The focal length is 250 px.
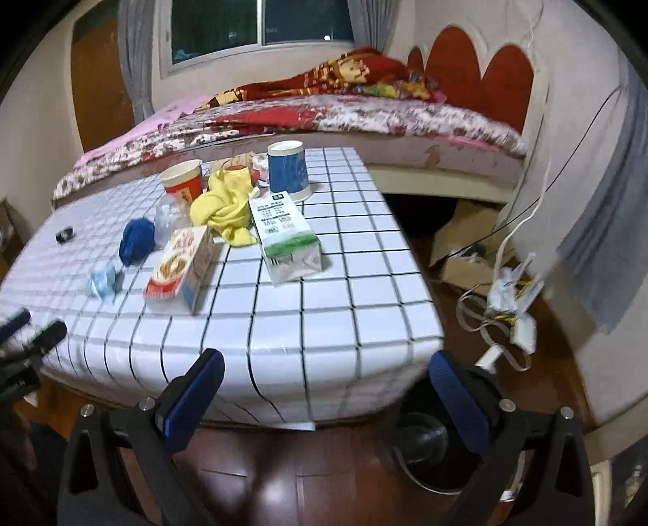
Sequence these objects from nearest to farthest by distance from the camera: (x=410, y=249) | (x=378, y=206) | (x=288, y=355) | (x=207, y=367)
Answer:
(x=207, y=367), (x=288, y=355), (x=410, y=249), (x=378, y=206)

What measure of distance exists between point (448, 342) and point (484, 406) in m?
0.701

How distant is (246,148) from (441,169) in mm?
597

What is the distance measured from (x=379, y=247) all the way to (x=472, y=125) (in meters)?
0.700

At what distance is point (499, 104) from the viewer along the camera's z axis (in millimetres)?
656

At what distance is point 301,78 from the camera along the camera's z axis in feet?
4.042

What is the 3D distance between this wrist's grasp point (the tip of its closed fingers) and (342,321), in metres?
0.085

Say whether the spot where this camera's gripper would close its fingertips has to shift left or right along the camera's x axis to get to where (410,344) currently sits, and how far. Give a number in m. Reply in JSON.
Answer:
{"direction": "right", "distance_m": 0.071}

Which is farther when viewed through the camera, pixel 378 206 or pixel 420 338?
pixel 378 206

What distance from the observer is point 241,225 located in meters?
0.302

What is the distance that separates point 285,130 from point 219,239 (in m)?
0.440

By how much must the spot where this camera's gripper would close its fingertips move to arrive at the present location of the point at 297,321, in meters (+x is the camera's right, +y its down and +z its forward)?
(-0.025, 0.000, 0.085)

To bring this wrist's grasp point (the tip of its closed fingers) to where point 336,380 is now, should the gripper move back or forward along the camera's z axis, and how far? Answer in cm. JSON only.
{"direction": "forward", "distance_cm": 7.8}

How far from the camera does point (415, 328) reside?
20.4cm

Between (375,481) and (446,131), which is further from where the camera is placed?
(446,131)

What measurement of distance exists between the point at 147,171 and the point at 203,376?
2.583ft

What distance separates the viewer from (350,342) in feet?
0.653

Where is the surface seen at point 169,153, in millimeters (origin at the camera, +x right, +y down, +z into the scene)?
(-454, -367, 548)

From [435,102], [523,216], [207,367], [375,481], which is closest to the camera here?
[207,367]

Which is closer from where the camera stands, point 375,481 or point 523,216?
point 375,481

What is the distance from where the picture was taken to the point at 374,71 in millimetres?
982

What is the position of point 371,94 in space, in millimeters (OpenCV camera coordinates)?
(248, -1018, 1072)

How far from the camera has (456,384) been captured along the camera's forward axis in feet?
0.263

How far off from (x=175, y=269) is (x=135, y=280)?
0.345 ft

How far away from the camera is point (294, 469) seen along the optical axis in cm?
44.1

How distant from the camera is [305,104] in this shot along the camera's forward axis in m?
0.708

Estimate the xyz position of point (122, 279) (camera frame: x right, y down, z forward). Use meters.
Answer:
(-0.281, 0.000, 0.259)
